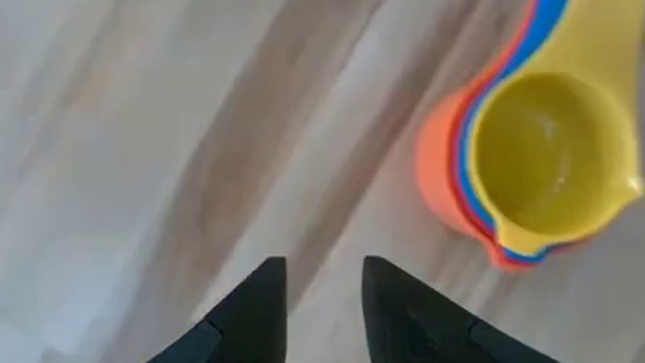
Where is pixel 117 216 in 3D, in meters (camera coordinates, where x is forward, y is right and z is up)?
(0.240, -0.105, -0.018)

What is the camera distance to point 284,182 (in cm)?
25.4

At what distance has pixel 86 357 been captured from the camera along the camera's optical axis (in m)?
0.238

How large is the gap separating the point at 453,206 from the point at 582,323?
0.130 m

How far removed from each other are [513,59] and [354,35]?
8.5 cm

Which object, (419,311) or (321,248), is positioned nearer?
(419,311)

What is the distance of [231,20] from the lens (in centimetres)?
24.9

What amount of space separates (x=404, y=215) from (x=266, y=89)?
0.099 meters

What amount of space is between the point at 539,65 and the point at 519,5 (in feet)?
0.279

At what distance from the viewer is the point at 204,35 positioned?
24.7 centimetres

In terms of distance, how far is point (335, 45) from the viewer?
25.8cm

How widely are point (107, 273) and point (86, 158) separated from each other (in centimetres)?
6.0

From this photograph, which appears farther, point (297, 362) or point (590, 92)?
point (297, 362)

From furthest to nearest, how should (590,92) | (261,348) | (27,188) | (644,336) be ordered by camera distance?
(644,336)
(27,188)
(590,92)
(261,348)

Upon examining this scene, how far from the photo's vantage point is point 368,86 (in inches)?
10.26

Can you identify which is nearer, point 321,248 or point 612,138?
point 612,138

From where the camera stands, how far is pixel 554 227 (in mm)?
217

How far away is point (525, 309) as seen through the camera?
0.904 feet

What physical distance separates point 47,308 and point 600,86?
0.907 feet

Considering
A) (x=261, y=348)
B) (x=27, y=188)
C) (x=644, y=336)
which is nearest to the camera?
(x=261, y=348)

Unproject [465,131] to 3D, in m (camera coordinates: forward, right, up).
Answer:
(0.206, 0.059, 0.021)

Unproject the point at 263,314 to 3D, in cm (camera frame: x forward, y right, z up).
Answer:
(7.5, -0.9, -2.1)

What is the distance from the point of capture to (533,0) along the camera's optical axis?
21.4 centimetres
